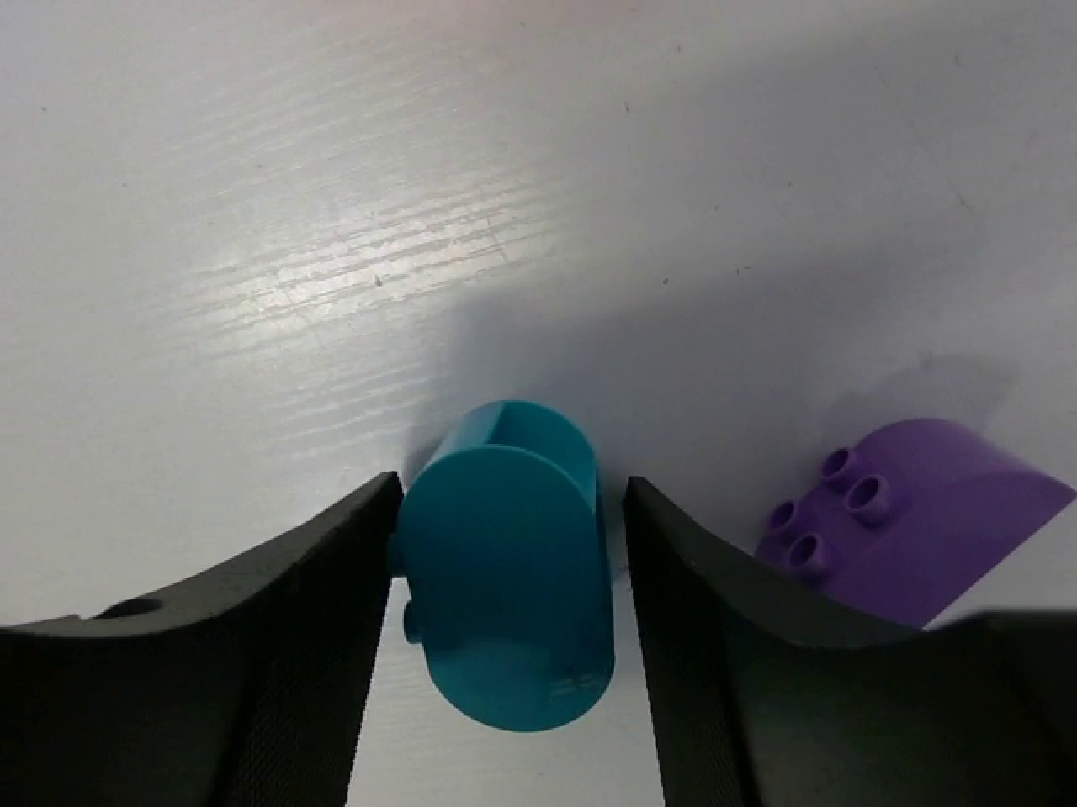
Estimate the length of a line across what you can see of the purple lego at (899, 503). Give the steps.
Actual span ≈ 3.3 cm
Endpoints: (851, 447), (969, 586)
Apparent span = sqrt((969 - 851)^2 + (586 - 447)^2) = 182 px
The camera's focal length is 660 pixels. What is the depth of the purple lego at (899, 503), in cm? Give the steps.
Distance = focal length * actual span / apparent span = 660 * 3.3 / 182 = 12.0 cm
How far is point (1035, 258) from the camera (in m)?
0.127
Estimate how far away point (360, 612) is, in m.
0.117
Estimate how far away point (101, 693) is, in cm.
5.1
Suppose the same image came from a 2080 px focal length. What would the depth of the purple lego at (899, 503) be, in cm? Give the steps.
Distance = focal length * actual span / apparent span = 2080 * 3.3 / 182 = 37.7 cm
